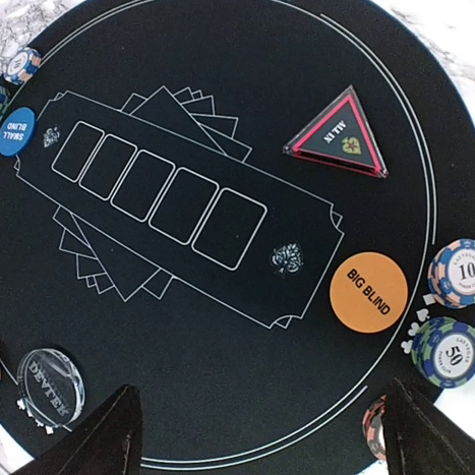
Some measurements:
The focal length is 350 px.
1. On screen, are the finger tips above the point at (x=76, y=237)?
Nope
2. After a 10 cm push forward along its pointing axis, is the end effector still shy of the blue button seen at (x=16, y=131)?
Yep
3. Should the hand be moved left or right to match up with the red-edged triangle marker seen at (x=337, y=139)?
right
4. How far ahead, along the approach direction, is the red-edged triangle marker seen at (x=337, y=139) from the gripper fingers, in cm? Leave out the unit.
16.4
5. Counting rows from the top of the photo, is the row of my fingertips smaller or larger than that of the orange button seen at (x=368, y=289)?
Larger
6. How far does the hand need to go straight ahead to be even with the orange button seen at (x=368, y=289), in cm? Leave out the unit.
10.4
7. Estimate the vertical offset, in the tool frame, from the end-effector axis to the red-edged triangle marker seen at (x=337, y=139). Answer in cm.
up: 4.3
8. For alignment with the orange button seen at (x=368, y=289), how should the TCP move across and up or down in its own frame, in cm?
right: 6.5, down: 3.4
